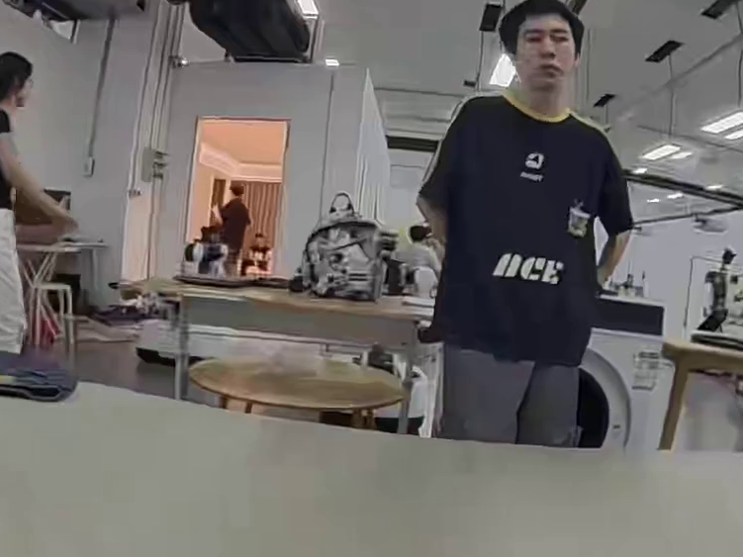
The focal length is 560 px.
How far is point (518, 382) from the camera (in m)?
1.25
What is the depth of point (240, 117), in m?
6.10
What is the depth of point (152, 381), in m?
3.37
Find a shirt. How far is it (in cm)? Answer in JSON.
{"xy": [517, 183], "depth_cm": 125.9}
